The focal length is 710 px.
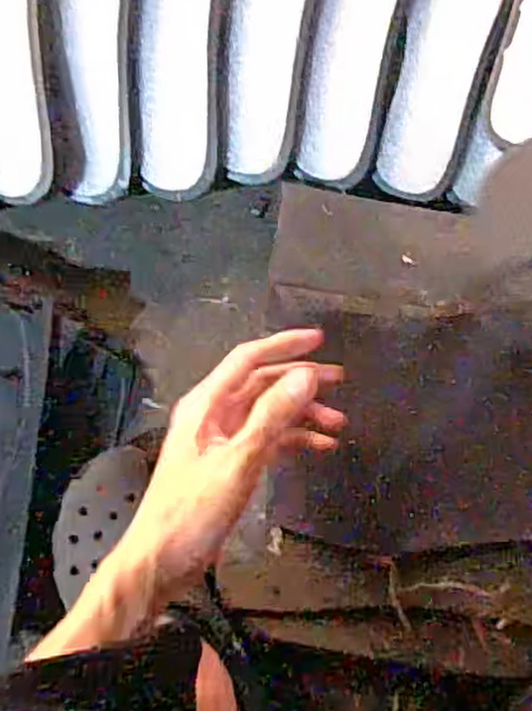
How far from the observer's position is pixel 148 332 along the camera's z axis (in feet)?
1.920

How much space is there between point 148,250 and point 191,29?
166 millimetres

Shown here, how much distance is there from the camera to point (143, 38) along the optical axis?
1.737 feet

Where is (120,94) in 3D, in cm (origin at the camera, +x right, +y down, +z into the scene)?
(-10.3, -19.2, 53.9)

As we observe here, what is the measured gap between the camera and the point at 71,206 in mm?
562

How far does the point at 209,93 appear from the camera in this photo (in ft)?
1.756

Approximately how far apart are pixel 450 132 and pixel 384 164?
0.182 ft

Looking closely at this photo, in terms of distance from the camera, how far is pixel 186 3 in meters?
0.520

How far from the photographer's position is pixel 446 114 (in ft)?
1.717

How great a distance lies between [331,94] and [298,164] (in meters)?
0.057

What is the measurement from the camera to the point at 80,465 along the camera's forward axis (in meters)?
0.572

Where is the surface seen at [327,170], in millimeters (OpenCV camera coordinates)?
(48, -143, 541)

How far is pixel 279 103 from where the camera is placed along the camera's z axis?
53.1 cm

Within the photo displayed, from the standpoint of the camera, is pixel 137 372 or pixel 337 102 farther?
pixel 137 372

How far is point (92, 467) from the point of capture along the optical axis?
57.4 cm

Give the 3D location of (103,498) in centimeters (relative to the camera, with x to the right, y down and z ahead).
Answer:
(-11.9, 10.7, 57.1)

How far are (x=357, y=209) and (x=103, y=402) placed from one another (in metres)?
0.246

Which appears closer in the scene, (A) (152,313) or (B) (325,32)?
(B) (325,32)

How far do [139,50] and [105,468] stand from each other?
0.311 m

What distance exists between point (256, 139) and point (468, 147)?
16.2 cm
